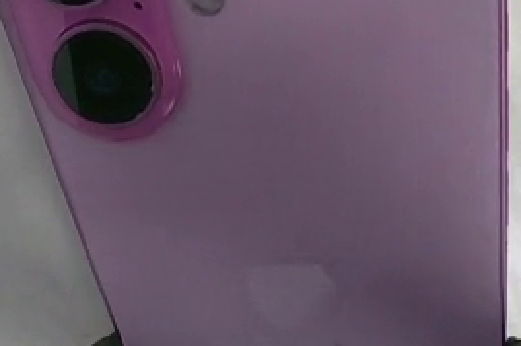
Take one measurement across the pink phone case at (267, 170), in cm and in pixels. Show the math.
Actual size ≈ 7.0 cm
Edge pixels: (63, 186), (503, 152)
Size in pixels = √((503 - 63)² + (186 - 152)²) = 441 px
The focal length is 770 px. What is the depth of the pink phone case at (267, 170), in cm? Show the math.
Distance = focal length · actual size / size in pixels = 770 · 7.0 / 441 = 12.2 cm
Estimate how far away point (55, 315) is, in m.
0.143
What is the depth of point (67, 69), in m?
0.108
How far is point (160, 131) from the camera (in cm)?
11.6
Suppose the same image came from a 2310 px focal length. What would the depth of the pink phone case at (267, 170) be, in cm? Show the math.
Distance = focal length · actual size / size in pixels = 2310 · 7.0 / 441 = 36.7 cm
